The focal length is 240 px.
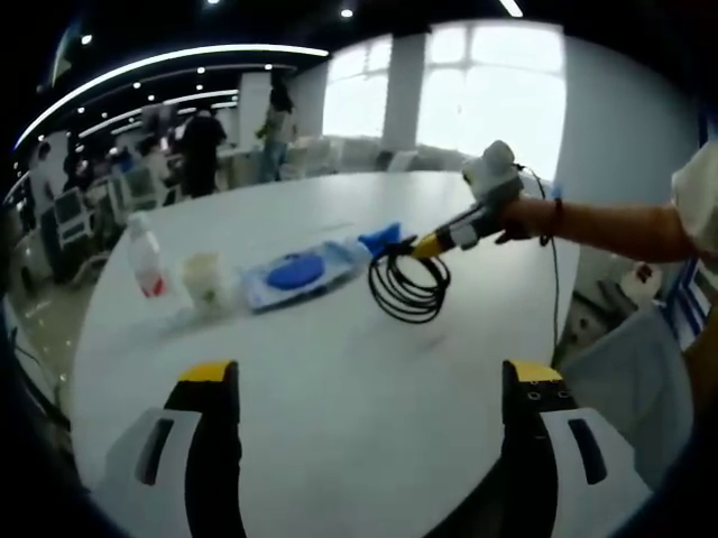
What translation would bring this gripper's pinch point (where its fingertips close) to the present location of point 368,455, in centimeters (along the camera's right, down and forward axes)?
(0.2, 13.3, 4.8)

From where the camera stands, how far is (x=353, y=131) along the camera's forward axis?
3.524m

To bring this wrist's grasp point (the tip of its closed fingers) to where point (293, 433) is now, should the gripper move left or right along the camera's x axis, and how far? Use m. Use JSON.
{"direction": "left", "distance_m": 0.072}

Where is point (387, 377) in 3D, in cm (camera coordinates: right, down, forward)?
(2.2, 13.5, 25.8)

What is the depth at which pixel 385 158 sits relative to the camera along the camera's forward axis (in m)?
2.558

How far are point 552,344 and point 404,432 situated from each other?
29.7 cm

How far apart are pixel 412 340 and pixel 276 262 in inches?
11.07

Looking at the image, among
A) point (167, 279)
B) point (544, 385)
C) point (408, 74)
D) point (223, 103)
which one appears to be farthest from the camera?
point (223, 103)

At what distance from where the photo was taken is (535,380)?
7.6 centimetres

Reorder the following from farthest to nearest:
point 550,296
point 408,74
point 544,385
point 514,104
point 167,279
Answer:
point 408,74 → point 514,104 → point 550,296 → point 167,279 → point 544,385

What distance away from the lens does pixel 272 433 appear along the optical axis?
17.8 centimetres

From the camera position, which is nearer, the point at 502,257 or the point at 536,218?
the point at 536,218

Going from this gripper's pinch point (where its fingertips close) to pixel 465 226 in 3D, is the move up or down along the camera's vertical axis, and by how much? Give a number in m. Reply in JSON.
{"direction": "up", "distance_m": 0.096}

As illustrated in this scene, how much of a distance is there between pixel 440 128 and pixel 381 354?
2.809 metres

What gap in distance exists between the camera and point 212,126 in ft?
5.818

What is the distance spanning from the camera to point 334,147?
243.2 cm

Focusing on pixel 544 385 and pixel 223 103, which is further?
pixel 223 103

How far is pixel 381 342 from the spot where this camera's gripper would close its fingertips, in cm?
19.0

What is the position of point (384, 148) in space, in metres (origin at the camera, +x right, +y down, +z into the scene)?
(0.176, -1.311, 2.514)

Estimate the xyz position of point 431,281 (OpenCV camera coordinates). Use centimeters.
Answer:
(11.7, 3.6, 43.6)

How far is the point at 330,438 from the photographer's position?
18.5cm

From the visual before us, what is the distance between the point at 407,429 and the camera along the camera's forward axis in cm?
19.9

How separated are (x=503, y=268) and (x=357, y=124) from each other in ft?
12.170

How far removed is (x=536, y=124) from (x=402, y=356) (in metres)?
2.416

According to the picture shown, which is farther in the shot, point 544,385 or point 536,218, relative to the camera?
point 536,218

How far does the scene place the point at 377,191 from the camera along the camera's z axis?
0.970 meters

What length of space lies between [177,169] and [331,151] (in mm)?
1807
